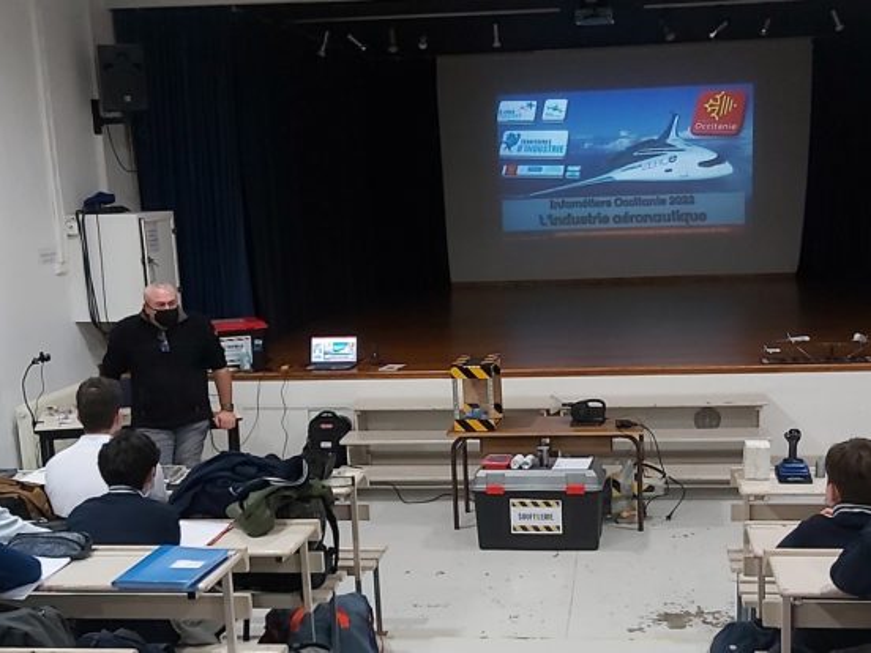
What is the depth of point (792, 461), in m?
3.97
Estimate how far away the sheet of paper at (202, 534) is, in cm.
306.1
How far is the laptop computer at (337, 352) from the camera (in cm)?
632.0
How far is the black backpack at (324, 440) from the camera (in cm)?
582.0
